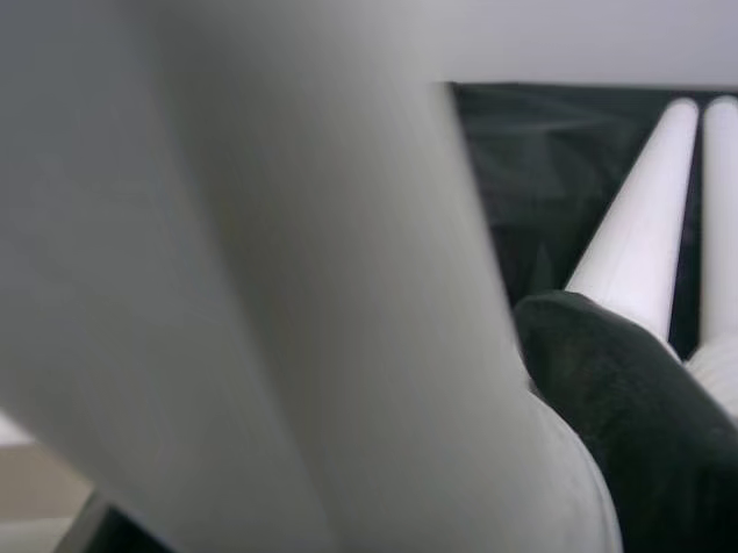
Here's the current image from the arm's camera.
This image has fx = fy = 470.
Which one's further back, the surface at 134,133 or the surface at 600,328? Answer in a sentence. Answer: Of the two, the surface at 134,133 and the surface at 600,328, the farther is the surface at 600,328.
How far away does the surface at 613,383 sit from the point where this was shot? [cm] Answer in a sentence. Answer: The z-distance from the camera to the surface at 613,383 is 7.2 cm.
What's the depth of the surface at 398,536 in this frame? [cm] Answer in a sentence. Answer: The surface at 398,536 appears at a camera distance of 8.3 cm.
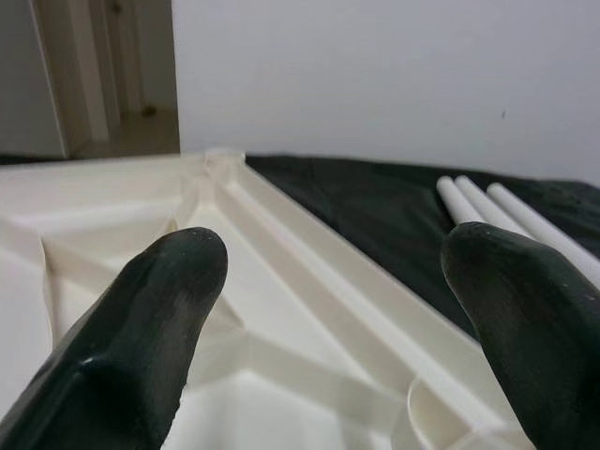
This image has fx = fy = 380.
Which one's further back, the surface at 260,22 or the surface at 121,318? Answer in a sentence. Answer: Of the two, the surface at 260,22 and the surface at 121,318, the farther is the surface at 260,22.
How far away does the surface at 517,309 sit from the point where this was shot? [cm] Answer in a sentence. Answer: The z-distance from the camera to the surface at 517,309 is 7.2 cm.
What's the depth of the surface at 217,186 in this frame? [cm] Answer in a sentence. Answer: The surface at 217,186 appears at a camera distance of 46.3 cm.
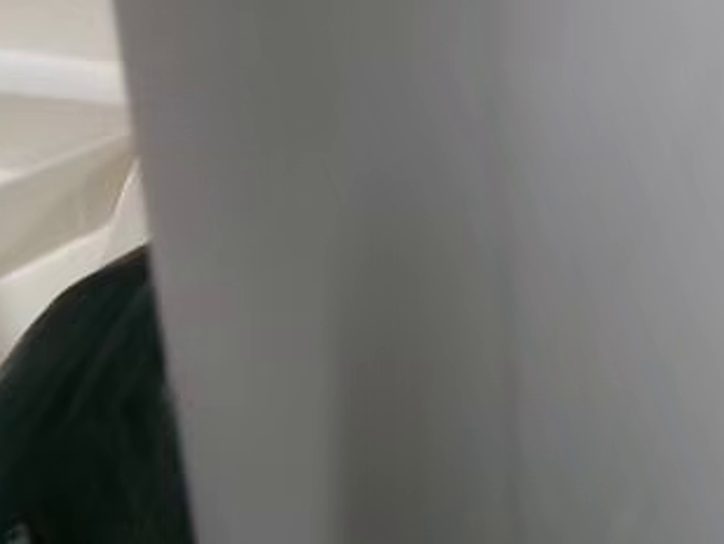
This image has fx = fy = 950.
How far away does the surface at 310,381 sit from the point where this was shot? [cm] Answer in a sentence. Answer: The z-distance from the camera to the surface at 310,381 is 6.3 cm.
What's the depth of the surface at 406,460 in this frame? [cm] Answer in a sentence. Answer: The surface at 406,460 appears at a camera distance of 6.2 cm.
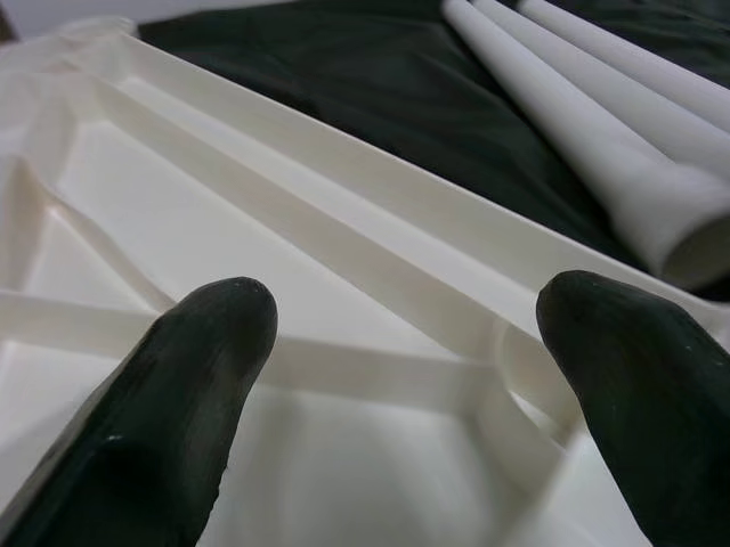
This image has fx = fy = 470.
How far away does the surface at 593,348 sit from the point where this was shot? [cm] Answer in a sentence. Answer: The z-distance from the camera to the surface at 593,348 is 8.2 cm.
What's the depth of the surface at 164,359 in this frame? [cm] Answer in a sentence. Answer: The surface at 164,359 appears at a camera distance of 6.5 cm.
